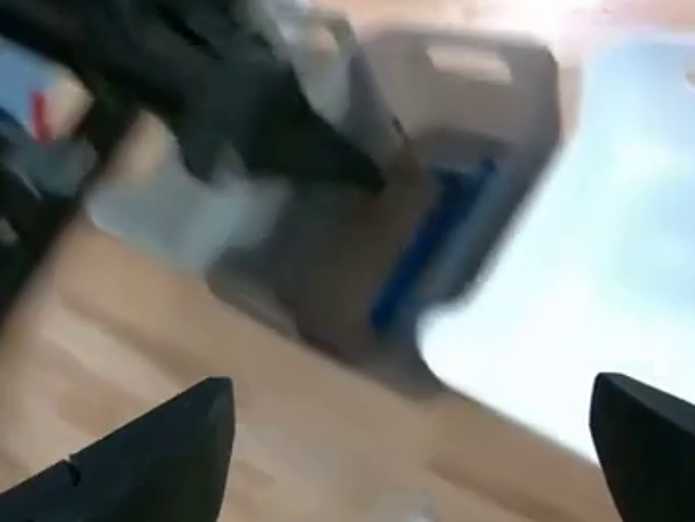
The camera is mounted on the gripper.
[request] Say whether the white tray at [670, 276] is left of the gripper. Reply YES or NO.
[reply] NO
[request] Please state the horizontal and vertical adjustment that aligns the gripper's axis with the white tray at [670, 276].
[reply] right 5.8 inches, then down 1.9 inches
